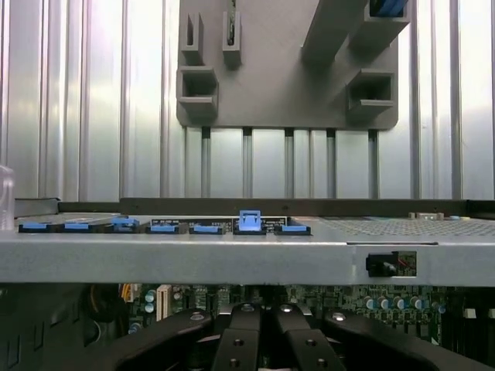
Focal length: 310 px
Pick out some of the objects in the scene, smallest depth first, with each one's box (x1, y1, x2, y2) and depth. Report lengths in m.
metal server chassis: [0, 199, 495, 287]; 0.118 m
blue plastic clip: [193, 226, 219, 233]; 0.139 m
blue plastic clip: [282, 225, 308, 233]; 0.140 m
blue plastic clip: [150, 225, 178, 233]; 0.141 m
blue plastic clip: [64, 223, 89, 230]; 0.142 m
blue plastic clip: [22, 222, 48, 230]; 0.143 m
blue plastic clip: [111, 217, 139, 226]; 0.150 m
blue plastic clip: [238, 210, 261, 231]; 0.153 m
green circuit board: [128, 284, 446, 345]; 0.263 m
gray plastic tool holder: [177, 0, 411, 130]; 0.288 m

